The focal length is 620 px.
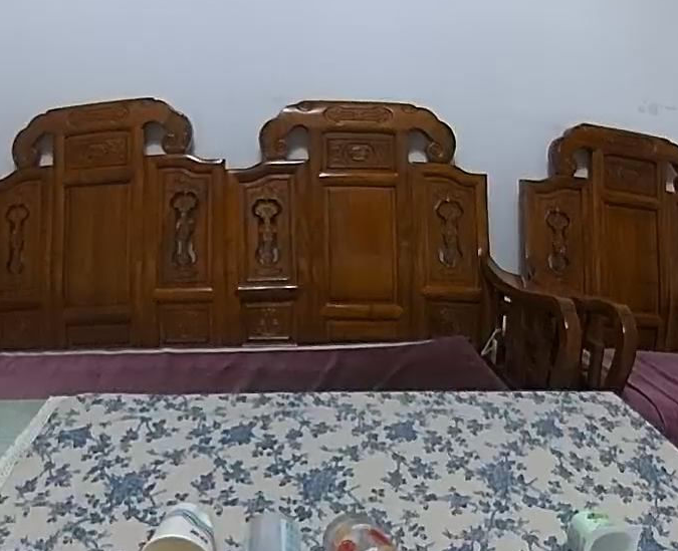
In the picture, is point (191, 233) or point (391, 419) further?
point (191, 233)

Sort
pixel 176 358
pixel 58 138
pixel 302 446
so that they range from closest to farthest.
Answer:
pixel 302 446
pixel 176 358
pixel 58 138

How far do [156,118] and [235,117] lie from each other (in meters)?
0.22

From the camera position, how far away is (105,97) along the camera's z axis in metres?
1.62

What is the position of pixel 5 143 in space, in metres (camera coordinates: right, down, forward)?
(-0.958, -0.439, 1.612)

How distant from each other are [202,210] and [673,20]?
5.222 ft

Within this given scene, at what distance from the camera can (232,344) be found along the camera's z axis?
1.62 metres

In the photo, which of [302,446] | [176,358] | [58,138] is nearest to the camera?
[302,446]

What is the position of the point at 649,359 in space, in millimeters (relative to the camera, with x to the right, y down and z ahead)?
(854, 192, 1537)

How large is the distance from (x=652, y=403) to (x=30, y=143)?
1.73 metres

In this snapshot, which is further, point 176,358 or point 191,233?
point 191,233

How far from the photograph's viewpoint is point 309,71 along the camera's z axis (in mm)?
1654

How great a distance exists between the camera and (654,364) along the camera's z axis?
4.908 feet

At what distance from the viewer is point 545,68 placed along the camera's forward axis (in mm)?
1691

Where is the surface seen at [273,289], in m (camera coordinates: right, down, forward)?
(-0.172, 0.036, 1.632)

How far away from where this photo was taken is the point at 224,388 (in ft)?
4.26

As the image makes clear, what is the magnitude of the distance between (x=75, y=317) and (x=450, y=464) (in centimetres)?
120.6

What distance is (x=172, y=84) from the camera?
5.348 feet

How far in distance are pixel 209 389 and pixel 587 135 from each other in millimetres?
1276

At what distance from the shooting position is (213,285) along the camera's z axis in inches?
63.90

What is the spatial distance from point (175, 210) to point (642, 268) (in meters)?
1.35

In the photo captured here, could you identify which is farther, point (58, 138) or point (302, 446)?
point (58, 138)

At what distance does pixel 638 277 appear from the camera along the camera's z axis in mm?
1707
